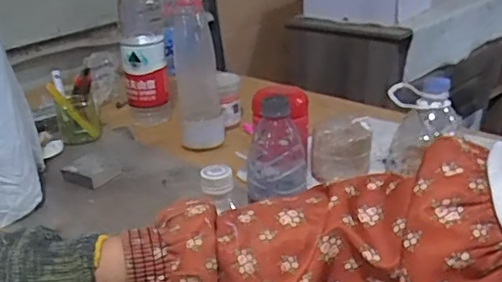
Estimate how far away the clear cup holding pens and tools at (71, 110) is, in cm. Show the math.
Edges: (77, 76), (98, 138)
Actual size ~ 12.8 cm
Apparent size = sqrt((98 - 77)**2 + (138 - 76)**2) = 65 px
Focal length ~ 550 px
Distance from the camera = focal length * actual size / apparent size = 550 * 12.8 / 65 = 108.3 cm
